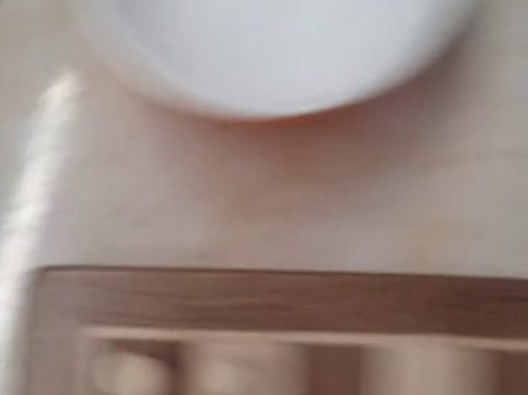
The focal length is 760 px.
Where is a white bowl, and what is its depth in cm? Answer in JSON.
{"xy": [274, 27], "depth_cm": 25.6}
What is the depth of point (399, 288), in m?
0.232
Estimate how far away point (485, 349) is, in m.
0.230
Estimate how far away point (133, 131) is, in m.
0.262
